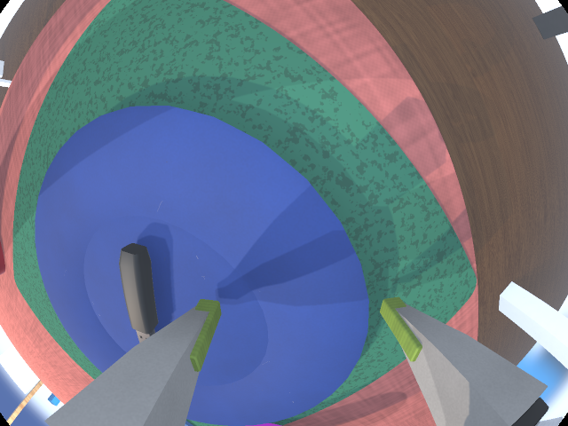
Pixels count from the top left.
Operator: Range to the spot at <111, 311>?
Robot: 8.5 cm or so.
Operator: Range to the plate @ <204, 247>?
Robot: 7.7 cm or so.
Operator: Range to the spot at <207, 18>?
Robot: 6.1 cm or so.
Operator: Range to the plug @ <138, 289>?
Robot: 6.9 cm or so.
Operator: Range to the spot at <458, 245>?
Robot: 8.4 cm or so.
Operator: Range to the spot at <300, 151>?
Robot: 7.5 cm or so.
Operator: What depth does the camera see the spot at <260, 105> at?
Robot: 7.1 cm or so.
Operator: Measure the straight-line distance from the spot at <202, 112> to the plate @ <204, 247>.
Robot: 5.1 cm
